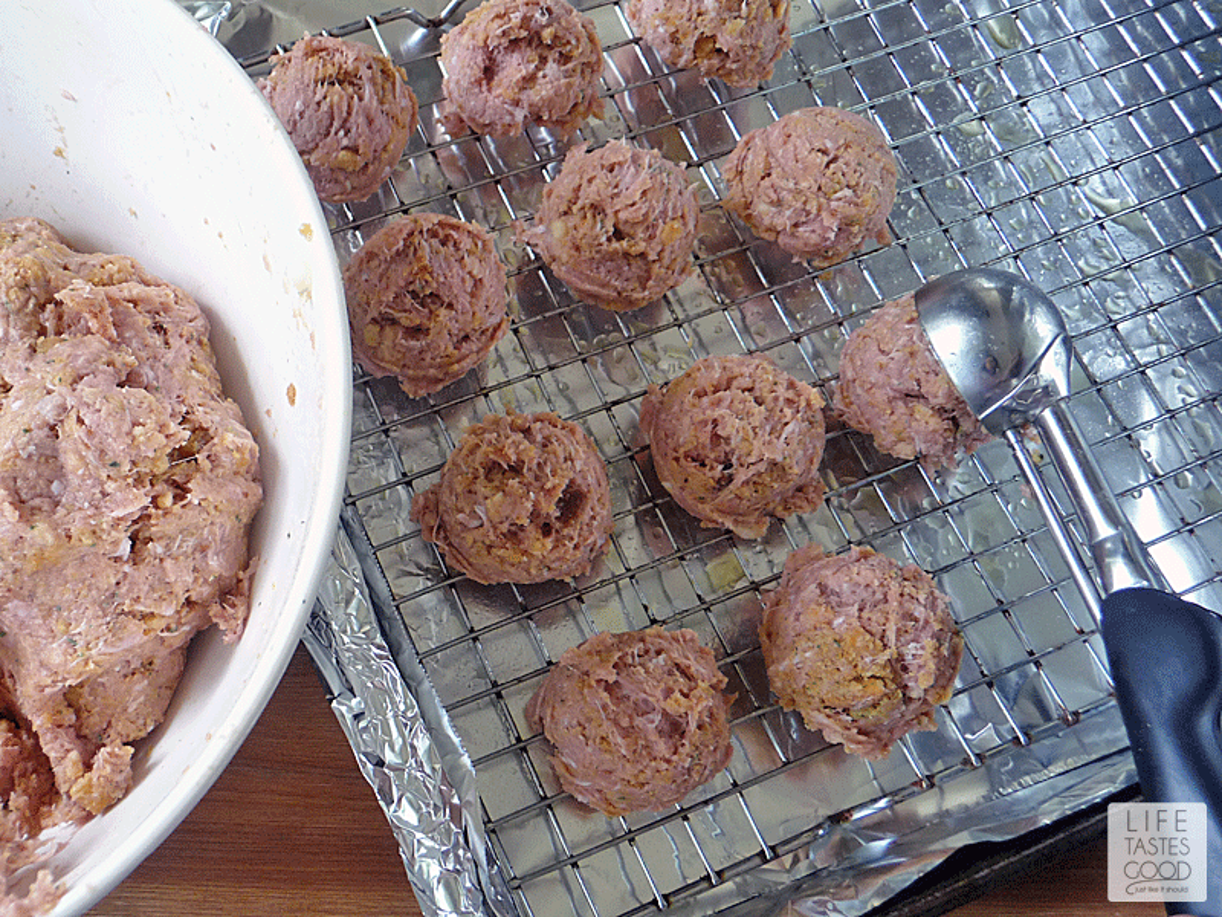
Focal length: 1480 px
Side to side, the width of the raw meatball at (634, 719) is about 41 millimeters.
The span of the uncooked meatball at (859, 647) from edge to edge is 41 millimeters.
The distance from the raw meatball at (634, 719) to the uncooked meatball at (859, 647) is 50 millimeters.
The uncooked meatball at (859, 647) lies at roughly 312 millimeters from the camera.
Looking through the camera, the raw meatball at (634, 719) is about 306 millimeters away.
